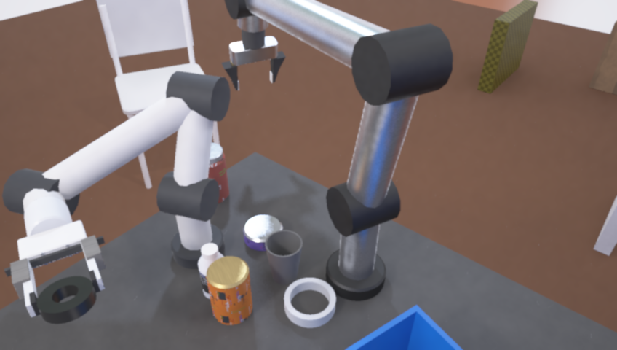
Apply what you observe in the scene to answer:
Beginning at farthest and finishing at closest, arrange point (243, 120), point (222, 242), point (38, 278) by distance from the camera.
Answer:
point (243, 120) > point (38, 278) > point (222, 242)

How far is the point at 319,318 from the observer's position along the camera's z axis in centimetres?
83.3

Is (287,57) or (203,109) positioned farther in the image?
(287,57)

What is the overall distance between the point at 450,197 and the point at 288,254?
162.2cm

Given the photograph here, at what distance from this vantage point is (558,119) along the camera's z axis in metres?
3.005

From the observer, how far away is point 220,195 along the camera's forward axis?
1.100 m

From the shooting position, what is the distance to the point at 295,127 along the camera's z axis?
290.4 cm

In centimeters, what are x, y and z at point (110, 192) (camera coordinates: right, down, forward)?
(-101.7, 8.8, 237.8)

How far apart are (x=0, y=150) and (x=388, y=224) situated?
2545mm

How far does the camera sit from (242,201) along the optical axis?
112.5cm

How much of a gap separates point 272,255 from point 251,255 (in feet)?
0.433

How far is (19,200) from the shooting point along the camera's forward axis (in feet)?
2.642

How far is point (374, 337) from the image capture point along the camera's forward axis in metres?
0.693

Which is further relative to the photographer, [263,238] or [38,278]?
[38,278]

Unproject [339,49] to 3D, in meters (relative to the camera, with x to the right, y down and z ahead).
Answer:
(0.045, -0.181, 0.672)

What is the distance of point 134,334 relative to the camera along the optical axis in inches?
32.71

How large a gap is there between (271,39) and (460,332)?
74.2 cm

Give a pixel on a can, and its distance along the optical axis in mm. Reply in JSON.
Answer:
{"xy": [260, 230], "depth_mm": 995}
